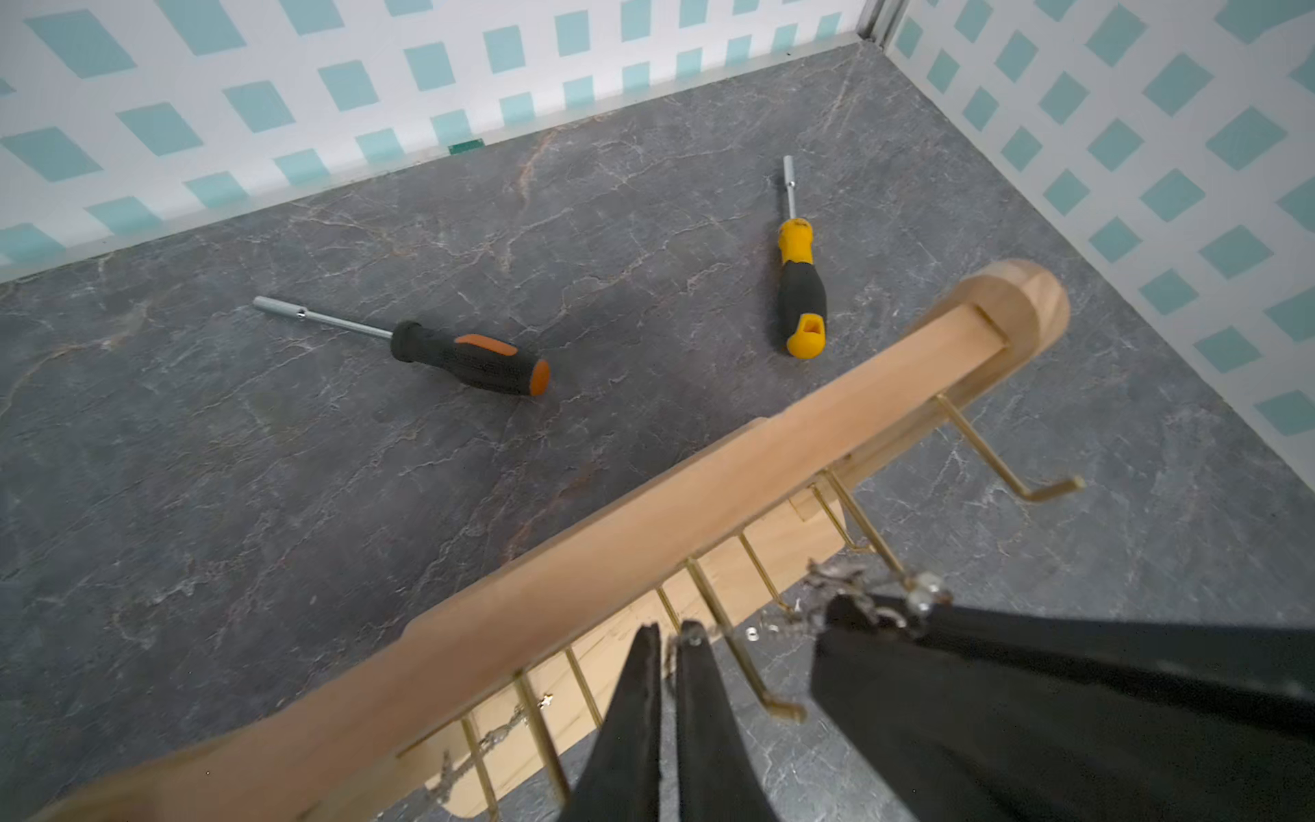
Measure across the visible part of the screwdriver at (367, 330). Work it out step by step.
Physical size ≈ 20.2 cm
Opposite edges: (254, 299), (549, 380)
Size in pixels = √((549 − 254)² + (380 − 299)²) = 306 px
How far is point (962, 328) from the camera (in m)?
0.125
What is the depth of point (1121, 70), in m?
0.382
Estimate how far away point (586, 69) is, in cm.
42.6
